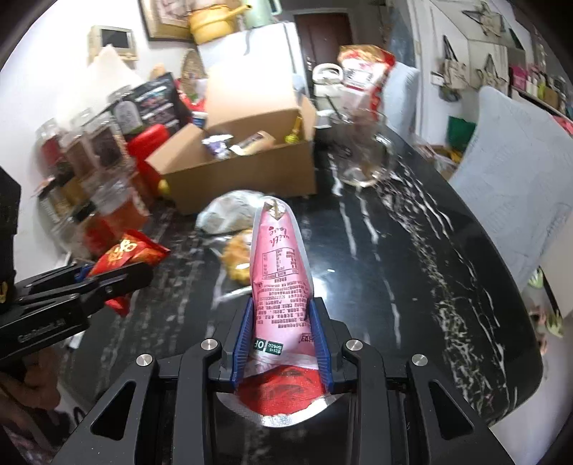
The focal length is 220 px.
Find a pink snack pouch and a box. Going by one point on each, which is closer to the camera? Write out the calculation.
Pink snack pouch: at (281, 278), depth ≈ 12.6 cm
Box: at (249, 97), depth ≈ 44.3 cm
Comparison: 12.6 < 44.3
Closer to the camera: pink snack pouch
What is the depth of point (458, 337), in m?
0.14
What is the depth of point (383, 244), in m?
0.24
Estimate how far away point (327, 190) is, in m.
0.33
